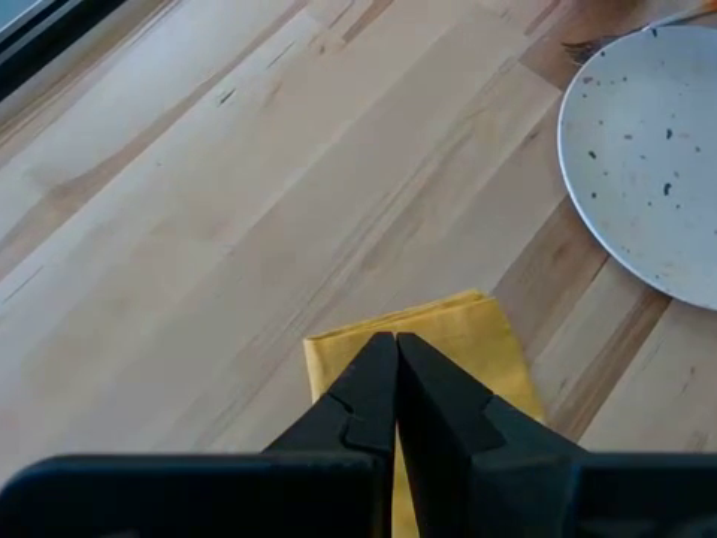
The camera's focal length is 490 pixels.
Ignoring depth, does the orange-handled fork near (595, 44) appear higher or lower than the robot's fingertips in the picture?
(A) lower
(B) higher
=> B
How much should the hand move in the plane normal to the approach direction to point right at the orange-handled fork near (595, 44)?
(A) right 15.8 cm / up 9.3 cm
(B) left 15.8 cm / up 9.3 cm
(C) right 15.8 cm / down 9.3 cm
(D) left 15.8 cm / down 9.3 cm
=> A
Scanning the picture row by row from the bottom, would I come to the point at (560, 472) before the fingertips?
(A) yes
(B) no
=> A
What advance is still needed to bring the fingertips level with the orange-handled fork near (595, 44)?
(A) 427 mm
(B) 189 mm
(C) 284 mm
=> C
